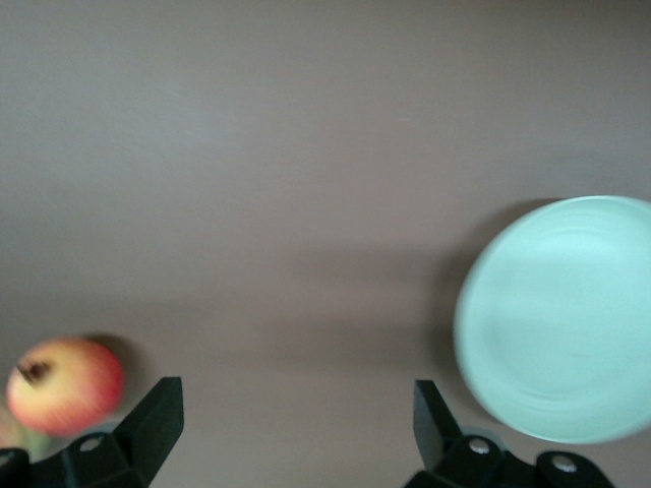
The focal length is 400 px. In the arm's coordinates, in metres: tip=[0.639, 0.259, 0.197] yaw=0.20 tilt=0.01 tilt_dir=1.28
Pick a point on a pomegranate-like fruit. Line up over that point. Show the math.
Pomegranate-like fruit: pixel (63, 386)
Spot straight below the gripper: (313, 287)
Offset right in the picture ≈ -0.194 m
Offset up in the picture ≈ -0.062 m
Picture right, in the arm's axes = (cos(yaw), sin(yaw)) = (cos(0.20), sin(0.20)) = (0.980, 0.199)
Picture up, in the arm's axes = (-sin(yaw), cos(yaw)) = (-0.199, 0.980)
Move = offset right × picture right + offset up × picture up = -0.194 × (0.980, 0.199) + (-0.062) × (-0.199, 0.980) = (-0.178, -0.099) m
Goal = tip + move = (0.639, 0.259) + (-0.178, -0.099) = (0.461, 0.160) m
Distance to move = √((-0.178)² + (-0.099)²) = 0.204 m
Already lined up (within 0.02 m)? 0.204 ≥ 0.02, so no
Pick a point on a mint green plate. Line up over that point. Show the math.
Mint green plate: pixel (559, 319)
Spot straight below the gripper: (313, 287)
Offset right in the picture ≈ 0.229 m
Offset up in the picture ≈ -0.035 m
Picture right, in the arm's axes = (cos(yaw), sin(yaw)) = (cos(0.20), sin(0.20)) = (0.980, 0.199)
Picture up, in the arm's axes = (-sin(yaw), cos(yaw)) = (-0.199, 0.980)
Move = offset right × picture right + offset up × picture up = 0.229 × (0.980, 0.199) + (-0.035) × (-0.199, 0.980) = (0.231, 0.011) m
Goal = tip + move = (0.639, 0.259) + (0.231, 0.011) = (0.870, 0.270) m
Distance to move = √(0.231² + 0.011²) = 0.231 m
Already lined up (within 0.02 m)? 0.231 ≥ 0.02, so no
